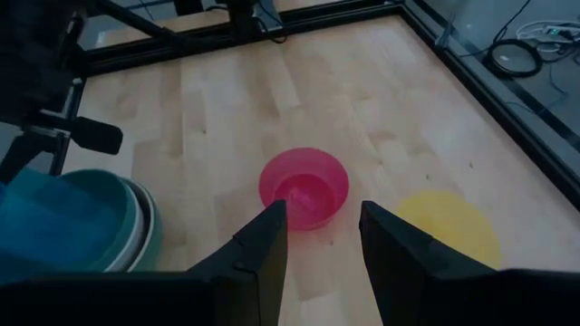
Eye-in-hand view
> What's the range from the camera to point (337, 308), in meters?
roughly 0.345 m
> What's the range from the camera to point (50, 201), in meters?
roughly 0.280 m
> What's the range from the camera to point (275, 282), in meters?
roughly 0.080 m
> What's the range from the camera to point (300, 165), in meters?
roughly 0.440 m
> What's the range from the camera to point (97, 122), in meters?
roughly 0.272 m
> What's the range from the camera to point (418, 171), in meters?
roughly 0.447 m
